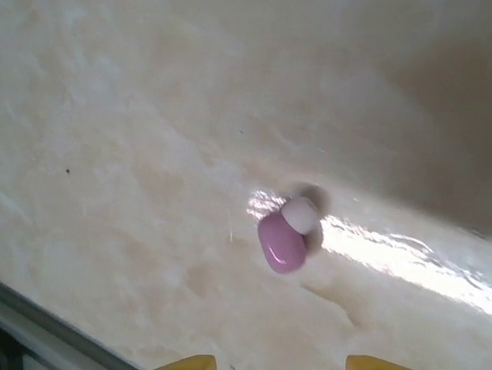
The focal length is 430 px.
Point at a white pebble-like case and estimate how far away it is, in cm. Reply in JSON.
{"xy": [299, 211], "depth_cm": 14.3}
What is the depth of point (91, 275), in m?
0.212
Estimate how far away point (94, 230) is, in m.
0.201
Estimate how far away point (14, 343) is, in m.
0.268
